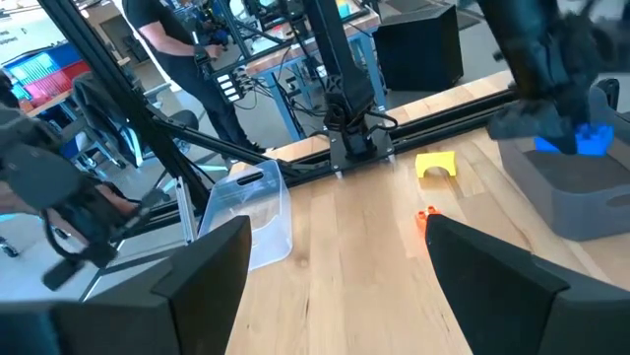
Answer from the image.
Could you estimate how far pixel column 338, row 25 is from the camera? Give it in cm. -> 51 cm or so.
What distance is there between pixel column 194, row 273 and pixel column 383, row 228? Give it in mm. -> My estimate is 446 mm.
